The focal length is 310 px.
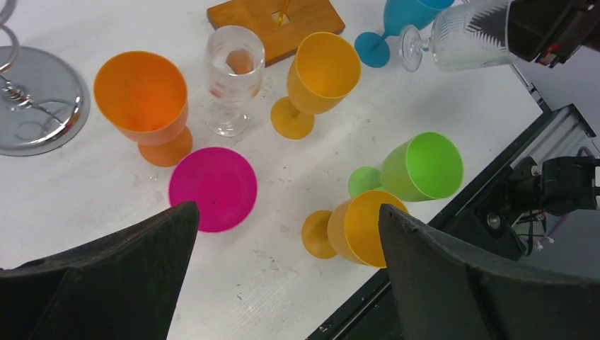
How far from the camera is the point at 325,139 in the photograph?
20.35 inches

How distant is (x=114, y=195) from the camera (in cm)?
41.3

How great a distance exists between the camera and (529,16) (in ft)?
0.939

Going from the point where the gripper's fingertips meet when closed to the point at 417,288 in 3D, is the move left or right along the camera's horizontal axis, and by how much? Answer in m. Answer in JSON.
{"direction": "right", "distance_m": 0.044}

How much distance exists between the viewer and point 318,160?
0.506 meters

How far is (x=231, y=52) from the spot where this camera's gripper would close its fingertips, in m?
0.233

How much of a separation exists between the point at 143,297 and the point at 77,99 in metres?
0.424

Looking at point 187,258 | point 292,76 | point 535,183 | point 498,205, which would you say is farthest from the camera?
point 498,205

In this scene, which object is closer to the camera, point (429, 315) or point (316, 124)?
point (429, 315)

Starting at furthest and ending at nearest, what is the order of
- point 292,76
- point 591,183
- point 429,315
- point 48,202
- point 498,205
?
1. point 498,205
2. point 591,183
3. point 48,202
4. point 292,76
5. point 429,315

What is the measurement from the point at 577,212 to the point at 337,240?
0.623 meters

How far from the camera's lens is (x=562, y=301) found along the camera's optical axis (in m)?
0.046

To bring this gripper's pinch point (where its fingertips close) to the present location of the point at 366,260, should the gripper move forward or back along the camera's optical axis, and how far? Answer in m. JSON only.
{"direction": "forward", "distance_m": 0.167}

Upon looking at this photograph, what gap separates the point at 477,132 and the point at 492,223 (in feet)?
0.600

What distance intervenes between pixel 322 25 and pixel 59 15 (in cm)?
40.6

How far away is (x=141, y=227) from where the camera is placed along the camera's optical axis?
107 millimetres

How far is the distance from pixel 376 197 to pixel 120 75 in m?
0.296

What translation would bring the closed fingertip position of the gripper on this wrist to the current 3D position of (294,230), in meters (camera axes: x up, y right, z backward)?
(-0.070, 0.000, -0.322)

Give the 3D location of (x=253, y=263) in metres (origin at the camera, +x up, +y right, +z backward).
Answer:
(-0.130, -0.065, -0.444)

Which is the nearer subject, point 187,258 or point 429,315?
point 429,315

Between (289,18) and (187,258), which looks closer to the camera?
(187,258)

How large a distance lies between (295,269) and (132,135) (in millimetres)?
290

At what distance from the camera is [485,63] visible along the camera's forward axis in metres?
0.338

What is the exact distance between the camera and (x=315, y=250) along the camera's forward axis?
466 millimetres

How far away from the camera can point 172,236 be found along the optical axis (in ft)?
0.388

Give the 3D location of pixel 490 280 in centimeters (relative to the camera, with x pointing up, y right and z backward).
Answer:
(-2.2, 3.9, -6.2)

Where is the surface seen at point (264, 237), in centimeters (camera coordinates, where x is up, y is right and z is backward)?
(-9.5, -5.0, -45.7)
